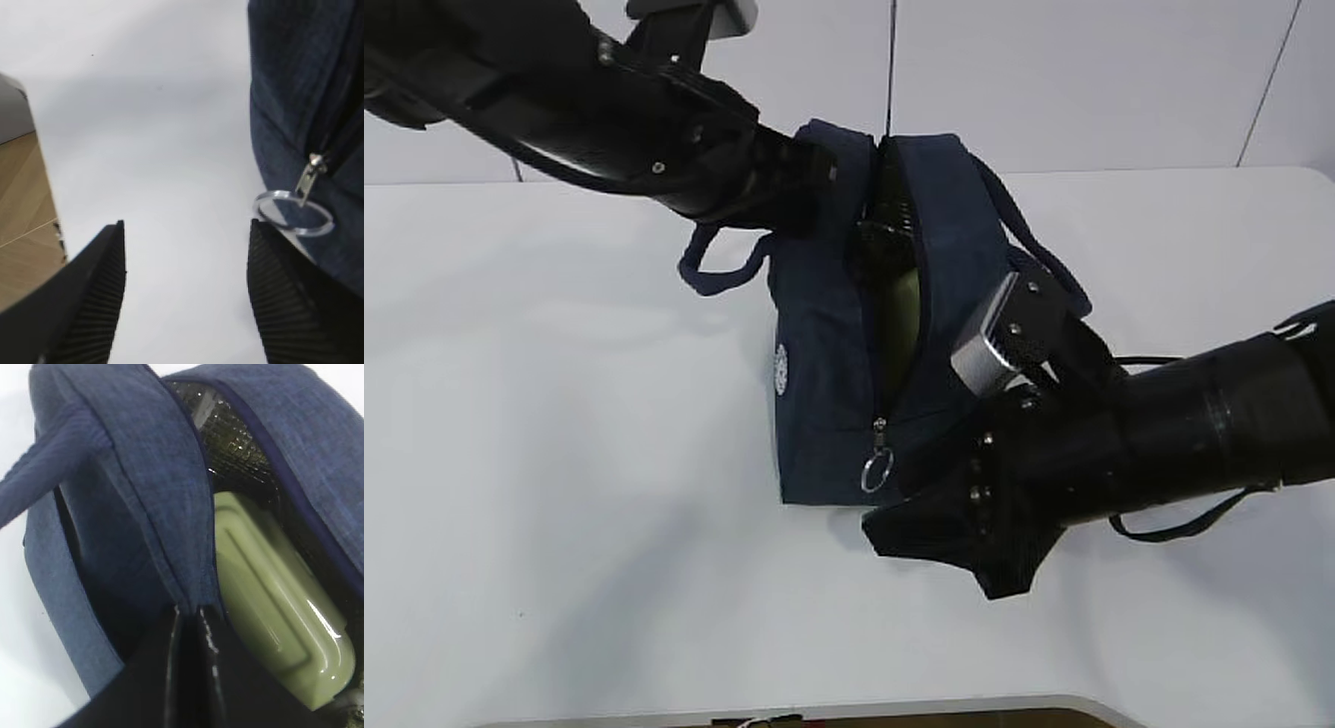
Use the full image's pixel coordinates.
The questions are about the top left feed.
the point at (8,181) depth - 124.4 centimetres
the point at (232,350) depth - 20.8 centimetres
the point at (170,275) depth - 23.7 centimetres
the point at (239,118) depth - 27.9 centimetres
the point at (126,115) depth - 30.7 centimetres
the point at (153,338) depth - 22.2 centimetres
